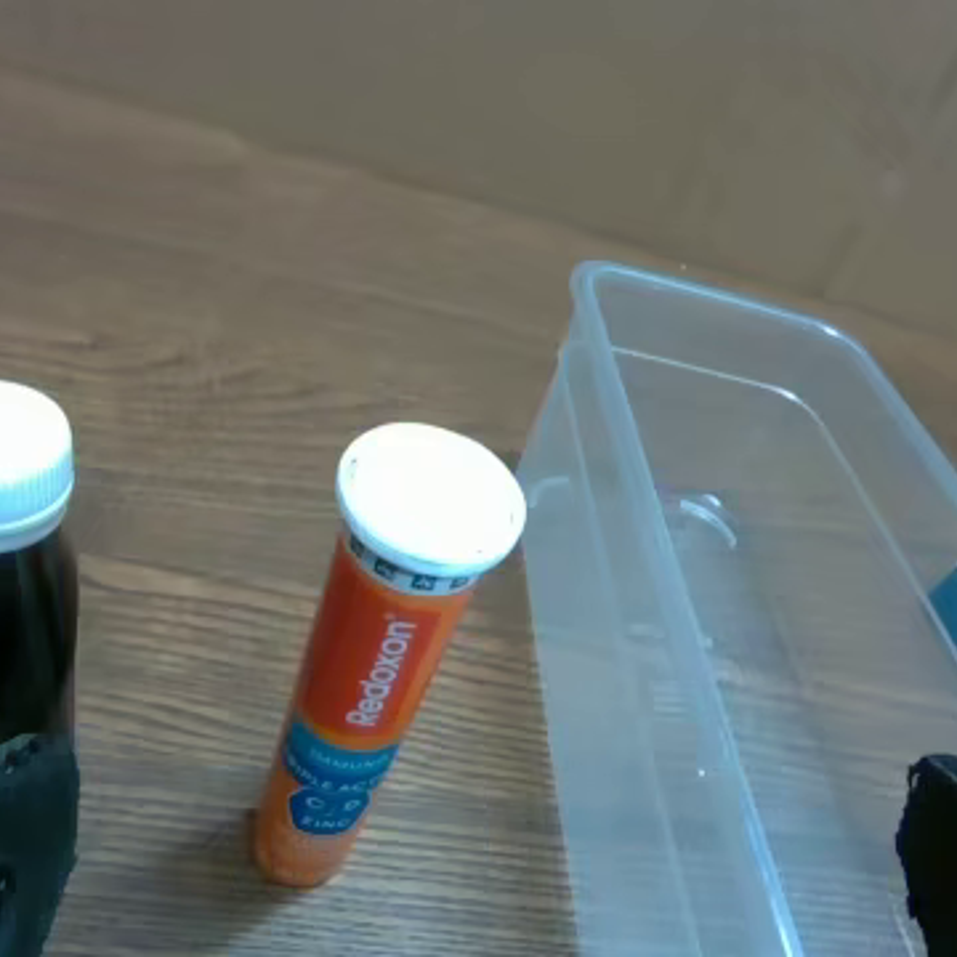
### To push the container seen at (753, 522) off the farther of the photo's left and right edges, which side of it do I poke, left or right?
(A) left
(B) right
(B) right

### In a left-to-right scan of the image, is the container seen at (753, 522) met before or after the midpoint?
(A) after
(B) before
(A) after

